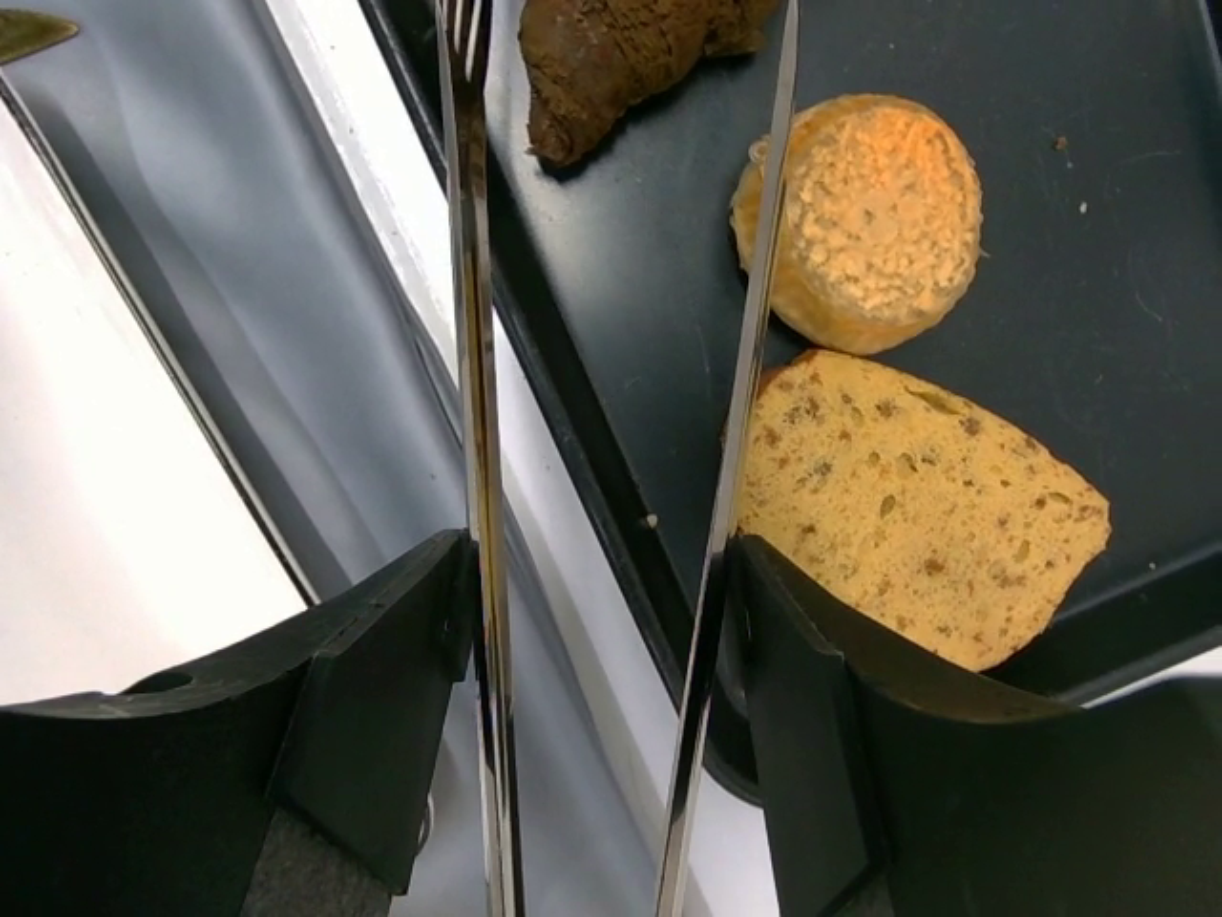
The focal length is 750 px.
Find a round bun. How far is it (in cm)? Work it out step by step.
Pixel: (881, 220)
Edges: (865, 353), (896, 97)
Span in the image = sqrt((896 - 865)^2 + (353 - 97)^2) = 258 px
True span: about 6.3 cm
Distance from the camera = focal length * true span / span in the image = 750 * 6.3 / 258 = 18.3 cm
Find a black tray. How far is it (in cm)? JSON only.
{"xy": [1083, 335], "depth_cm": 23.2}
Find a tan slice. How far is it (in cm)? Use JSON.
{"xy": [909, 501], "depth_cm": 21.3}
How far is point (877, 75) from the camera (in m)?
0.215
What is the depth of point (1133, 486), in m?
0.241
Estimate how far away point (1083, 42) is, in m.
0.217
